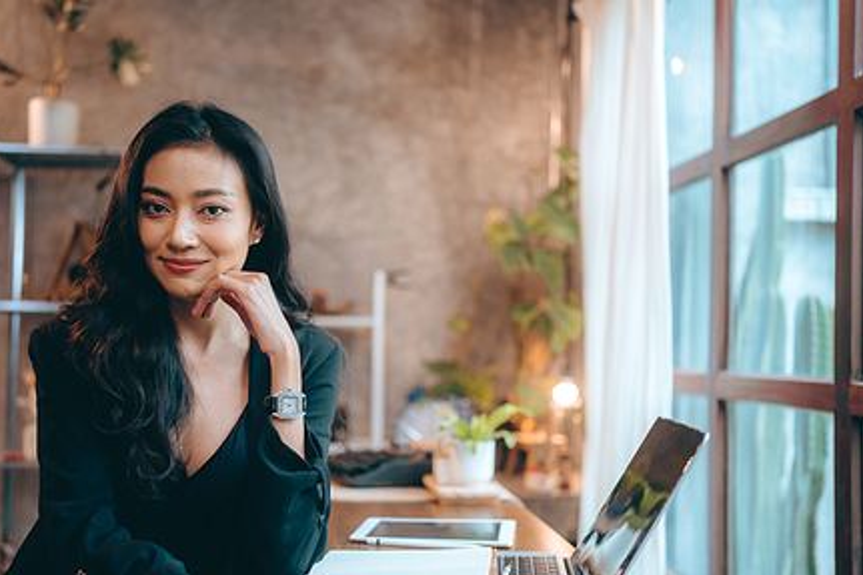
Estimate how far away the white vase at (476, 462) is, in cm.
170.1
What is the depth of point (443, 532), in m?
1.312
